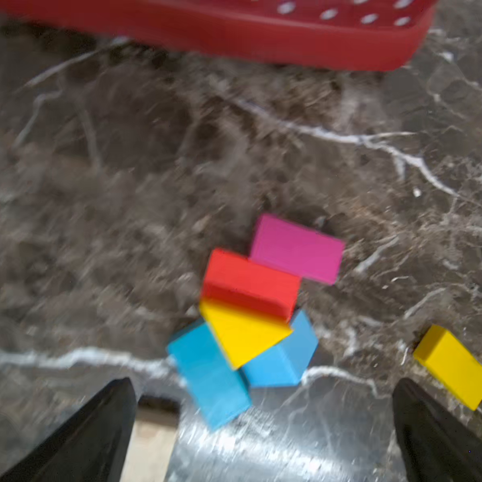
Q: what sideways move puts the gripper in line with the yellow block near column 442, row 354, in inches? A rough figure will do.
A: In the left-right direction, the yellow block near column 442, row 354 is displaced from the claw by 5 in right.
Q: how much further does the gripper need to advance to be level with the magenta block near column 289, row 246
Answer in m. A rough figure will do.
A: The along-axis distance from the fingertips to the magenta block near column 289, row 246 works out to 0.09 m.
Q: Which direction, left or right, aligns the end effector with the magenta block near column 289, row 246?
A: To reach the magenta block near column 289, row 246, the hand has to go right.
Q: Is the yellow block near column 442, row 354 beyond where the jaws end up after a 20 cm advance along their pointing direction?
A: No.
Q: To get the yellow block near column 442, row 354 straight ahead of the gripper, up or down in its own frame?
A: To aim directly at the yellow block near column 442, row 354, the end effector must shift, in its own frame, down.
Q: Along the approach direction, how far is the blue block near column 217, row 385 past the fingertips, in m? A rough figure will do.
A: Counting only the direction the gripper points, the blue block near column 217, row 385 is ahead of the jaw tips by 0.05 m.
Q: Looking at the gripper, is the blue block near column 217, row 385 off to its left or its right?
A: To center on the blue block near column 217, row 385, the arm must translate left.
